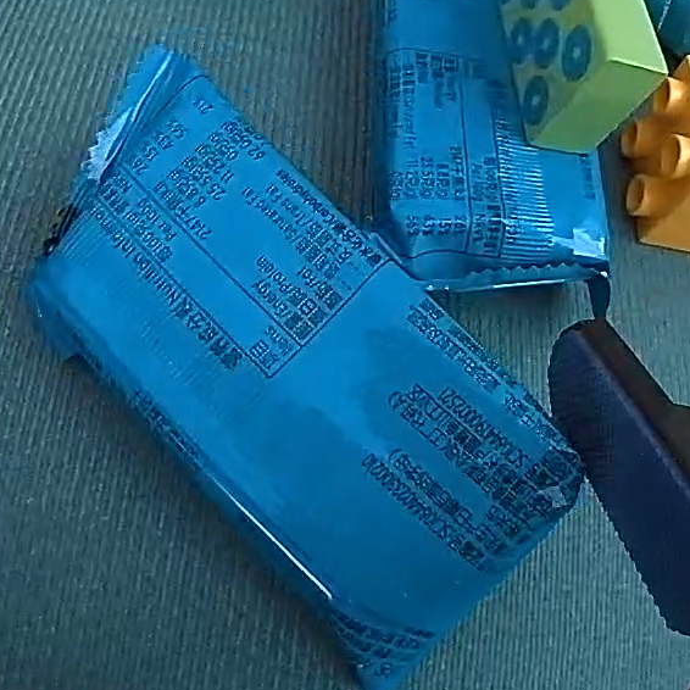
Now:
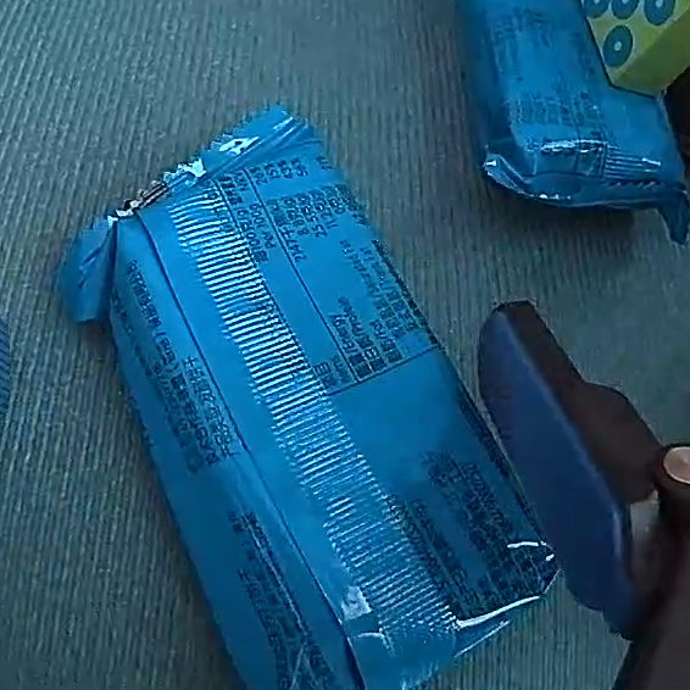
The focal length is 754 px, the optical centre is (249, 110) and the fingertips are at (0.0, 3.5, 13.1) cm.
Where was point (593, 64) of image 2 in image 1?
[509, 118]
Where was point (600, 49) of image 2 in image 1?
[520, 100]
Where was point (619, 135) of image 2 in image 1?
[526, 208]
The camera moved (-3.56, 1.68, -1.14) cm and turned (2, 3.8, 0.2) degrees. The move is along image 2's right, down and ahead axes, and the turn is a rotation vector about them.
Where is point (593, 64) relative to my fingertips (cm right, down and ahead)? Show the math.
Match in image 1: (509, 118)
Lens distortion: too large to triangulate
Depth: about 15.7 cm
Right of the camera: about 7.7 cm
Down from the camera: about -1.1 cm
From the fingertips = (right, down, depth) - fingertips = (7.7, -1.1, 15.7) - (0.0, 3.5, 13.1) = (7.7, -4.6, 2.6) cm
Is that point where the fingertips would close? no
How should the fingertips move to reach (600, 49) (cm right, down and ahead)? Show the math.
Match in image 1: (520, 100)
Lens distortion: too large to triangulate
Depth: about 15.9 cm
Right of the camera: about 8.0 cm
Down from the camera: about -1.4 cm
From the fingertips = (right, down, depth) - fingertips = (8.0, -1.4, 15.9) - (0.0, 3.5, 13.1) = (8.0, -4.9, 2.8) cm
Is that point where the fingertips would close? no
